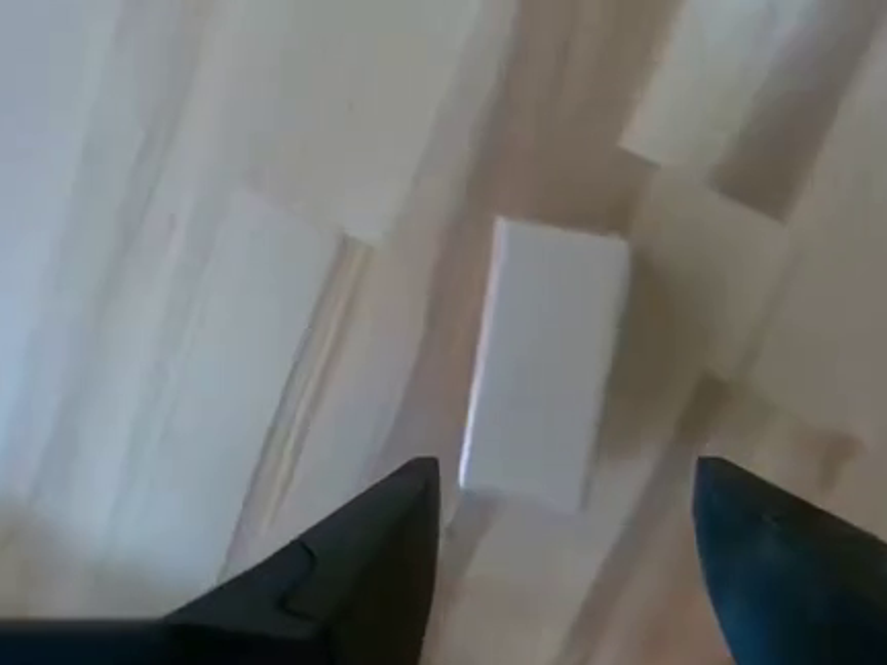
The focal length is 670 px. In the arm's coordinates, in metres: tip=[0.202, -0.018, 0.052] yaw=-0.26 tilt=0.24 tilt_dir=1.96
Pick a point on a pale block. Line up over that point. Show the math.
Pale block: at (547, 390)
Spot straight below the gripper: (586, 430)
Error right in the image ≈ -0.009 m
Error up in the image ≈ 0.009 m
Image right, in the arm's axes = (cos(yaw), sin(yaw)) = (cos(-0.26), sin(-0.26)) = (0.966, -0.257)
Image up, in the arm's axes = (-sin(yaw), cos(yaw)) = (0.257, 0.966)
Move = error right * image right + error up * image up = -0.009 * (0.966, -0.257) + 0.009 * (0.257, 0.966) = (-0.006, 0.011) m
New position = tip + move = (0.202, -0.018) + (-0.006, 0.011) = (0.196, -0.007) m
Distance to move = sqrt((-0.006)^2 + 0.011^2) = 0.013 m
Lined up before moving (within 0.02 m)? 0.013 < 0.02, so yes
